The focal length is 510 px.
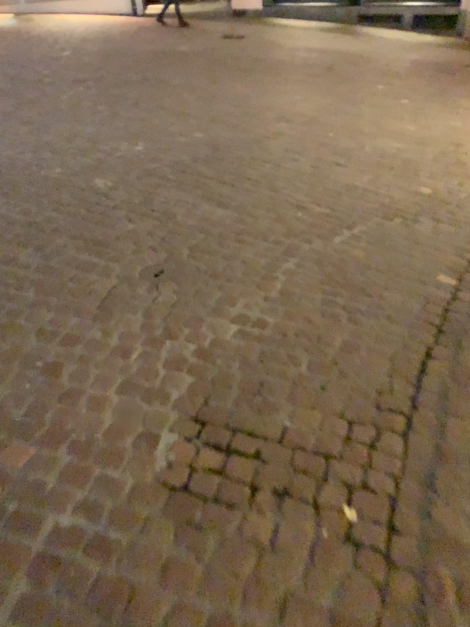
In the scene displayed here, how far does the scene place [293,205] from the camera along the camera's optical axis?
3.36 m

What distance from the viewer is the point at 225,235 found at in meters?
2.94

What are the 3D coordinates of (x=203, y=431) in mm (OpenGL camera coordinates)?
(-101, -408, -1681)

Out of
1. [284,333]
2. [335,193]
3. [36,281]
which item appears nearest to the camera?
[284,333]

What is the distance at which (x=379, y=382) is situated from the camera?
1.90 m

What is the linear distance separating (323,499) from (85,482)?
685 millimetres

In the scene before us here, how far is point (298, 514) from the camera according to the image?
4.64 feet

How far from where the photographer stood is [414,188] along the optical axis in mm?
3729

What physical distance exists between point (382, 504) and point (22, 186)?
3.16 meters

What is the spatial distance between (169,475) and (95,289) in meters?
1.15

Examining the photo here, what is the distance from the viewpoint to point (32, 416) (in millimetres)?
1706

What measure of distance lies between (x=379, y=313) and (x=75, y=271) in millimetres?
1470

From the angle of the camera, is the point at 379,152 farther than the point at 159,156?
Yes

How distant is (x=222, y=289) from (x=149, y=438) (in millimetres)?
965

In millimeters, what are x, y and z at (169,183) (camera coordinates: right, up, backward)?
(-460, 871, -3627)

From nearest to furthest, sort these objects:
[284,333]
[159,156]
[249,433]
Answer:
1. [249,433]
2. [284,333]
3. [159,156]

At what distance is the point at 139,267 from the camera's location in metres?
2.60

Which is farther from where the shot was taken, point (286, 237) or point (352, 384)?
point (286, 237)

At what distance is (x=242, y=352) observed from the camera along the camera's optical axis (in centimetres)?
203

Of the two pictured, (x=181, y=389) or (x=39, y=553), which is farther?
(x=181, y=389)

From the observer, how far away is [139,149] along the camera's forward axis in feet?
14.1

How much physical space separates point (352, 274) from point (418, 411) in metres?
0.97

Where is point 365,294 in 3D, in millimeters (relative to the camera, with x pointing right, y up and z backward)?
(621, 61, -2434)
